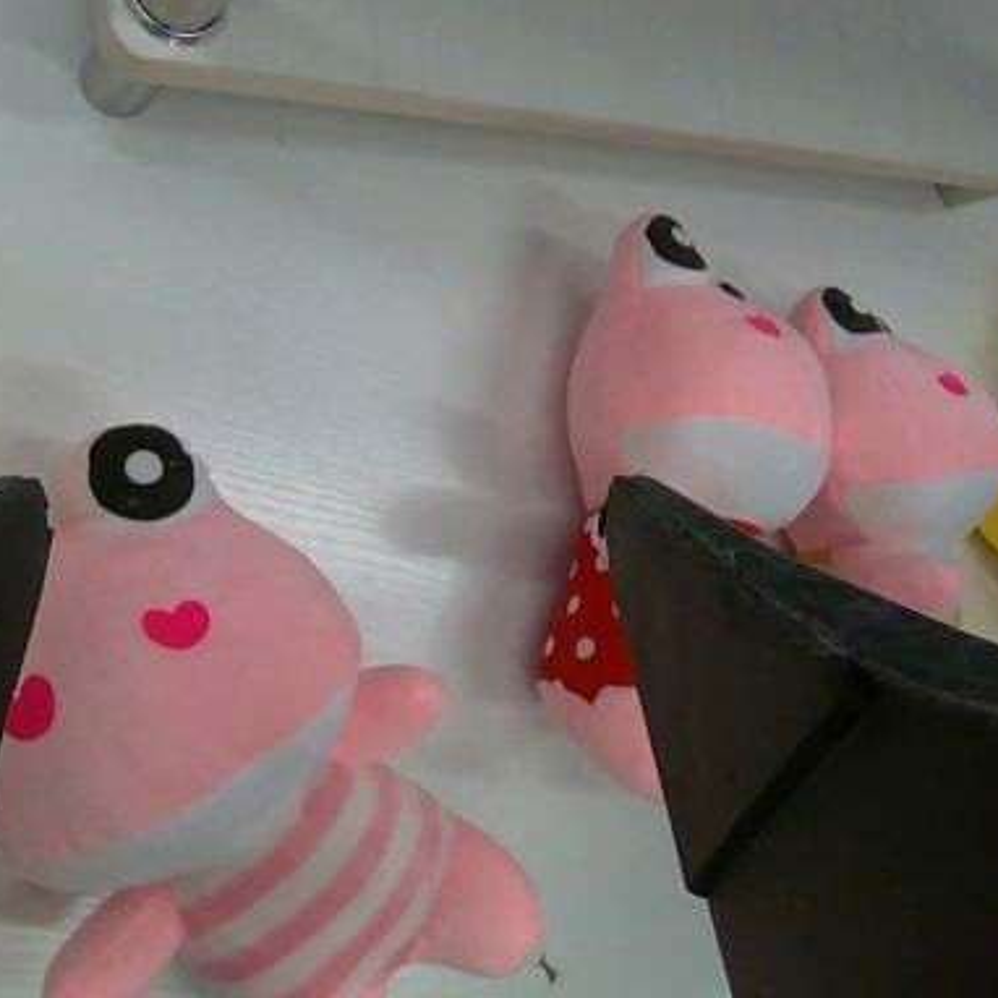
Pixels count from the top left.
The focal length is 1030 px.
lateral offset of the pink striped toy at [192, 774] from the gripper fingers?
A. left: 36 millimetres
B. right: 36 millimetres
A
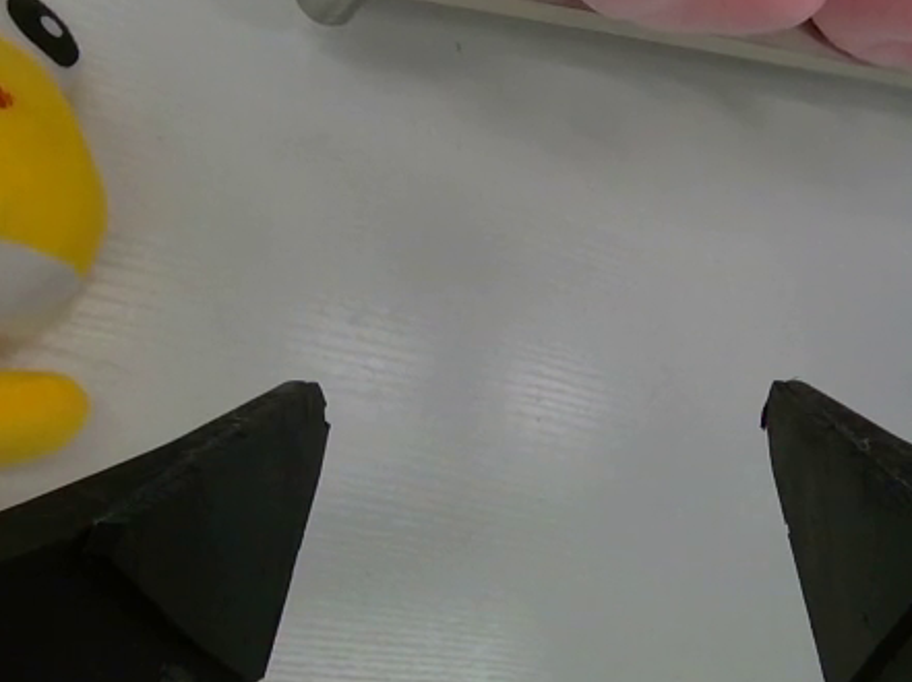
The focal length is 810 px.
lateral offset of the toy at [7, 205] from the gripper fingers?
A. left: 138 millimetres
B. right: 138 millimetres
A
